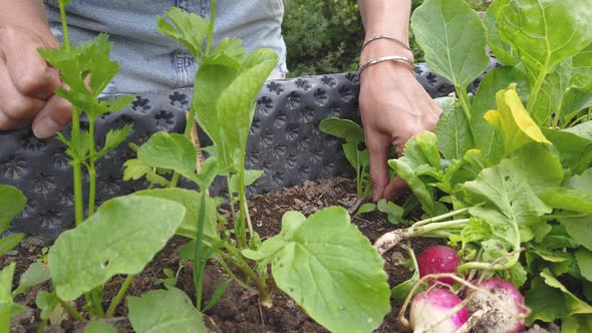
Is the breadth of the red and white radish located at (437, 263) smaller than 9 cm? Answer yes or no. Yes.
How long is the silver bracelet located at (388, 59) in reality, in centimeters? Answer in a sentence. Along its longest axis, the silver bracelet located at (388, 59) measures 6.9 cm.
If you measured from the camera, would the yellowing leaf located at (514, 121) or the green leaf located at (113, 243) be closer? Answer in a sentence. Looking at the yellowing leaf located at (514, 121) and the green leaf located at (113, 243), what sits nearer the lens is the green leaf.
